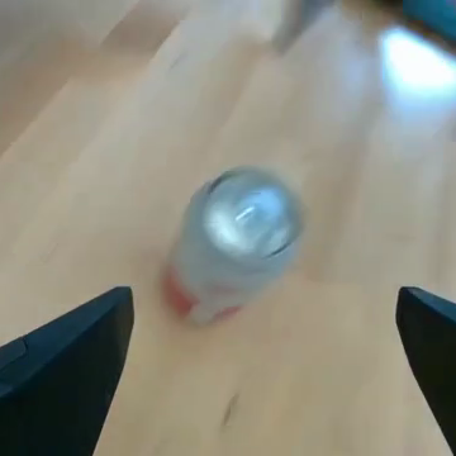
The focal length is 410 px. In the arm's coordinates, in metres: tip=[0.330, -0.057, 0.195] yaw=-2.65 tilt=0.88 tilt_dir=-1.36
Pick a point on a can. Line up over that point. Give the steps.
Can: at (240, 245)
Spot straight below the gripper: (148, 393)
Offset right in the picture ~ 0.026 m
Offset up in the picture ~ 0.061 m
Picture right, in the arm's axes = (cos(yaw), sin(yaw)) = (cos(-2.65), sin(-2.65)) = (-0.882, -0.472)
Picture up, in the arm's axes = (-sin(yaw), cos(yaw)) = (0.472, -0.882)
Move = offset right * picture right + offset up * picture up = 0.026 * (-0.882, -0.472) + 0.061 * (0.472, -0.882) = (0.006, -0.066) m
New position = tip + move = (0.330, -0.057) + (0.006, -0.066) = (0.336, -0.123) m
Length of the move = sqrt(0.006**2 + (-0.066)**2) = 0.066 m
Already lined up (within 0.02 m)? 0.066 >= 0.02, so no
